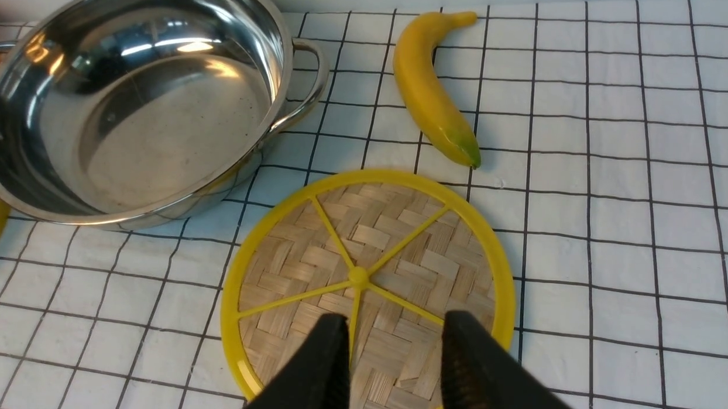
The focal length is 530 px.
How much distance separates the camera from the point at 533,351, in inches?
approximately 15.0 inches

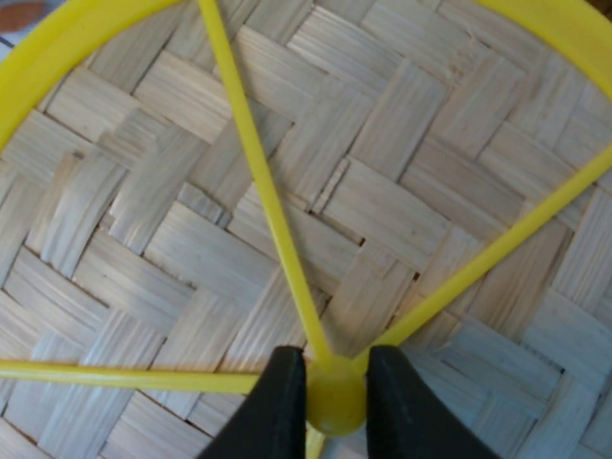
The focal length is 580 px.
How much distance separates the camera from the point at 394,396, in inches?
approximately 3.6 inches

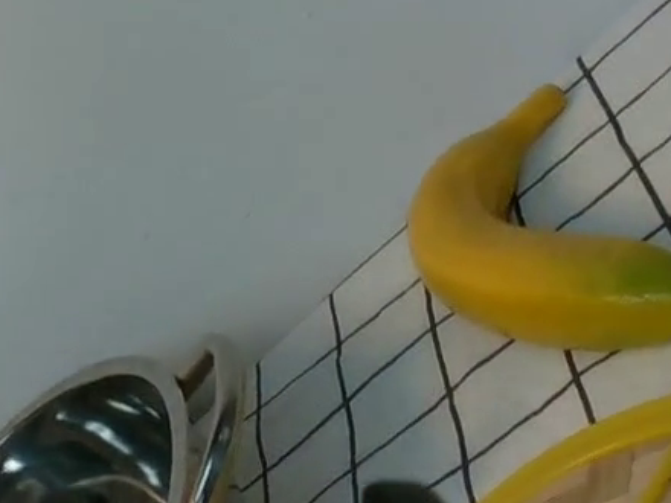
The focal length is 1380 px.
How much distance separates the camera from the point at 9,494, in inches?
approximately 23.8 inches

